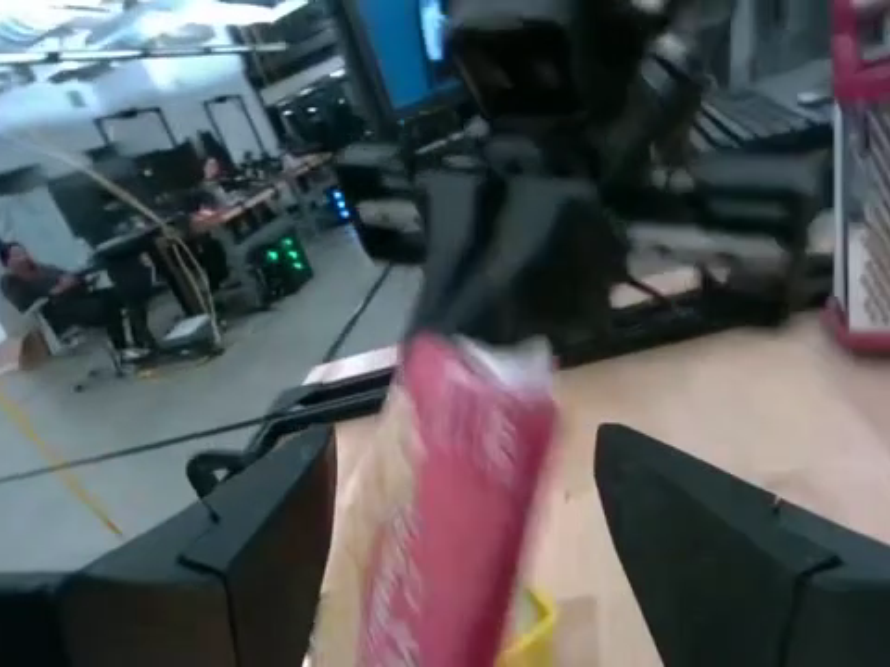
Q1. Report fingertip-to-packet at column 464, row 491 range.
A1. 2.4 cm

